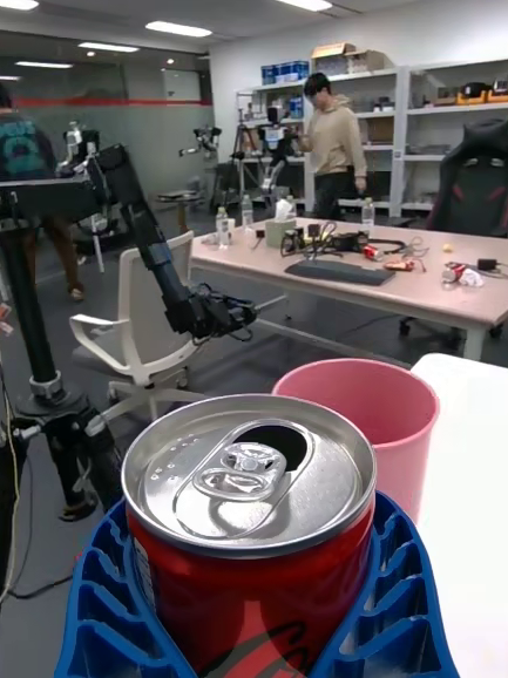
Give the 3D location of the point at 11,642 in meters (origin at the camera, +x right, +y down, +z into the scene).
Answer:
(-0.717, 0.896, 1.344)

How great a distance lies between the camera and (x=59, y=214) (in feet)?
1.867

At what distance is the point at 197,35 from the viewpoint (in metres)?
6.902

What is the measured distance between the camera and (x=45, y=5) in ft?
17.763

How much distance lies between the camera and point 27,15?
18.759 feet

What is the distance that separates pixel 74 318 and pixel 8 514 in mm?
1361

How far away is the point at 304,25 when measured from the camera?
6.724m

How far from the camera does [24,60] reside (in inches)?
238.46

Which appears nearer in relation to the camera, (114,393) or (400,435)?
(400,435)

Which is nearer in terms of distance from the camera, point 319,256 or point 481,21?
point 319,256

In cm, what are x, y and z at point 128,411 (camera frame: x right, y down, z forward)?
(-66.4, 38.2, 243.3)

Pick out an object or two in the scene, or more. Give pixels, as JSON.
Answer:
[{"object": "can", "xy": [250, 553]}]

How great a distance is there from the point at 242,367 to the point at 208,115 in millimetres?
6178

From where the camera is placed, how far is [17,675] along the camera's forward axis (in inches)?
49.24

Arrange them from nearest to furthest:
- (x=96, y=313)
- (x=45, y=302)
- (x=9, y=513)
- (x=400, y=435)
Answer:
(x=400, y=435) → (x=9, y=513) → (x=96, y=313) → (x=45, y=302)

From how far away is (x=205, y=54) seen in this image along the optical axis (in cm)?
746.1

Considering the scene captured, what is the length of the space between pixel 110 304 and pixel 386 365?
12.232 ft

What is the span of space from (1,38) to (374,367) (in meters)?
7.420
